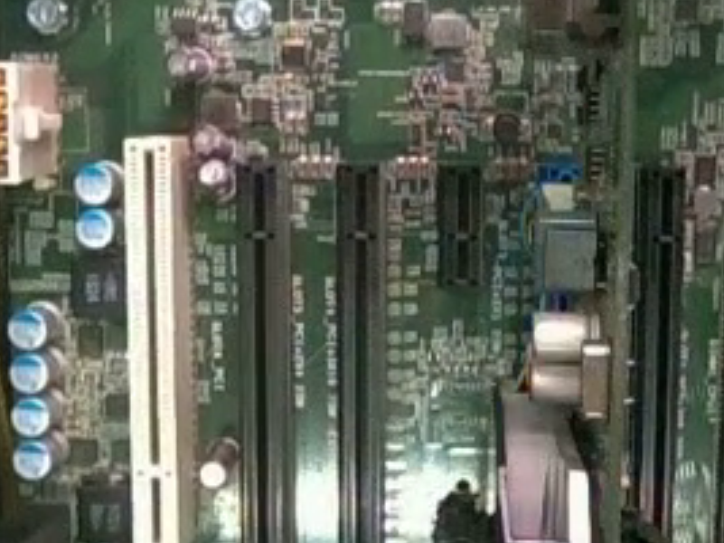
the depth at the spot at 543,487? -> 13.8 centimetres
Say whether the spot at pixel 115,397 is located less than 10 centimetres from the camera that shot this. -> No
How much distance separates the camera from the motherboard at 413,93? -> 22.0 centimetres
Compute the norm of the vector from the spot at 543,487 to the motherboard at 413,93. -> 10.5 centimetres
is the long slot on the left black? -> No, it's off-white.
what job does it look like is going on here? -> It looks like work on or inspection of a computer's expansion slots, though no action is clearly visible.
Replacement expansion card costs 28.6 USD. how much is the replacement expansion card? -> 28.6 USD
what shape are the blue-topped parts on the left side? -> They're short cylinders with round tops.
